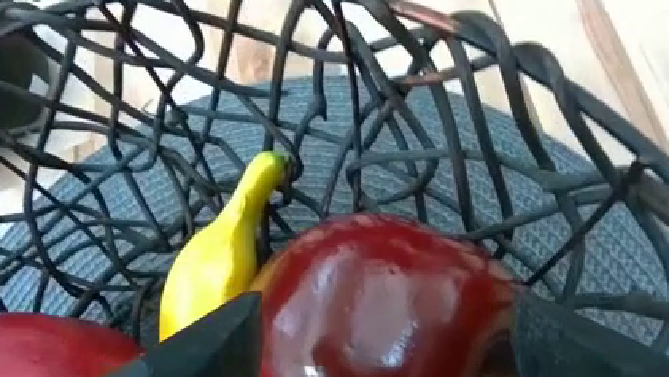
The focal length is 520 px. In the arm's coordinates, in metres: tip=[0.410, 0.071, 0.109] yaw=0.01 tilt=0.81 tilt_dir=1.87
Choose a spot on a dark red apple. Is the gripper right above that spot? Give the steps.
Dark red apple: pixel (386, 350)
Spot straight below the gripper: (401, 326)
Gap right in the image ~ -0.003 m
Gap up in the image ~ -0.005 m
Image right, in the arm's axes = (cos(yaw), sin(yaw)) = (cos(0.01), sin(0.01)) = (1.000, 0.010)
Image up, in the arm's axes = (-sin(yaw), cos(yaw)) = (-0.010, 1.000)
Move = gap right * image right + gap up * image up = -0.003 * (1.000, 0.010) + (-0.005) * (-0.010, 1.000) = (-0.003, -0.005) m
Target = tip + move = (0.410, 0.071) + (-0.003, -0.005) = (0.407, 0.066) m
Distance to move = sqrt((-0.003)**2 + (-0.005)**2) = 0.006 m
Lined up (within 0.02 m)? 0.006 < 0.02, so yes
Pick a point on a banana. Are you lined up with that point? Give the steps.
Banana: pixel (218, 258)
Spot straight below the gripper: (401, 326)
Gap right in the image ~ -0.053 m
Gap up in the image ~ 0.025 m
Image right, in the arm's axes = (cos(yaw), sin(yaw)) = (cos(0.01), sin(0.01)) = (1.000, 0.010)
Image up, in the arm's axes = (-sin(yaw), cos(yaw)) = (-0.010, 1.000)
Move = gap right * image right + gap up * image up = -0.053 * (1.000, 0.010) + 0.025 * (-0.010, 1.000) = (-0.053, 0.024) m
Target = tip + move = (0.410, 0.071) + (-0.053, 0.024) = (0.357, 0.095) m
Distance to move = sqrt((-0.053)**2 + 0.024**2) = 0.058 m
Lined up (within 0.02 m)? 0.058 >= 0.02, so no
